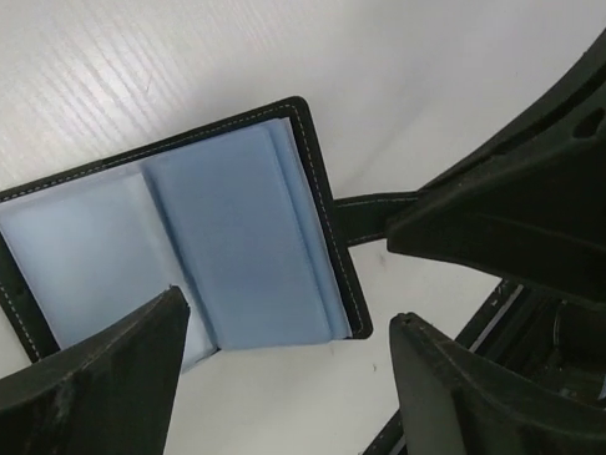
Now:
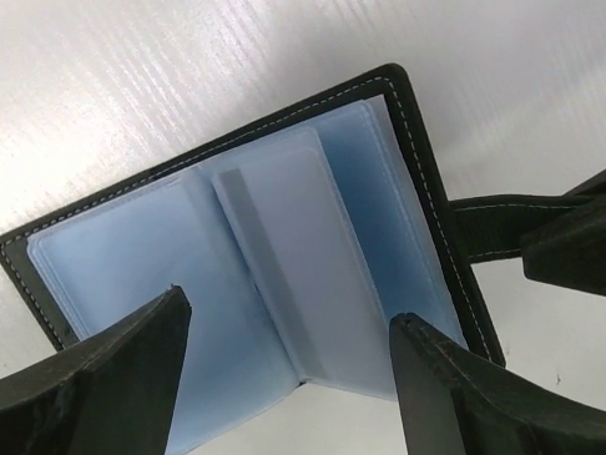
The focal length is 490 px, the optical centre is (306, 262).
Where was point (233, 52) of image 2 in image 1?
[75, 124]
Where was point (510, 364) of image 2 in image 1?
[336, 360]
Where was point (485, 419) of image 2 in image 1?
on the gripper
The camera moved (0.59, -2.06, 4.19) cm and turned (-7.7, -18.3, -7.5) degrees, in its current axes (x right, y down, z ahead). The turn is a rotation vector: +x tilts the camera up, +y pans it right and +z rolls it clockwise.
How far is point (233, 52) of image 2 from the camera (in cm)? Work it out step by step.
In image 1: (75, 124)
Lens distortion: small
With the camera's turn undone = (75, 124) rotated by (7.7, 18.3, 7.5) degrees = (262, 47)
Parallax in x = 262 - 233 = 29 px
Pixels from centre = 262 - 306 = -44 px
Depth = (focal length · move right - pixels from centre · move ahead) / parallax = (490 · 0.59 - (-44) · 4.19) / 29 = (289.1 - (-184.36)) / 29 = 473.46 / 29 = 16.3 cm
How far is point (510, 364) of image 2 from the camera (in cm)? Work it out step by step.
In image 1: (336, 360)
Lens distortion: small
With the camera's turn undone = (336, 360) rotated by (7.7, 18.3, 7.5) degrees = (490, 311)
Parallax in y = 311 - 364 = -53 px
Pixels from centre = 311 - 262 = 49 px
Depth = (focal length · move down - pixels from centre · move ahead) / parallax = (490 · (-2.06) - 49 · 4.19) / (-53) = (-1009.4 - 205.31) / (-53) = -1214.71 / (-53) = 22.9 cm
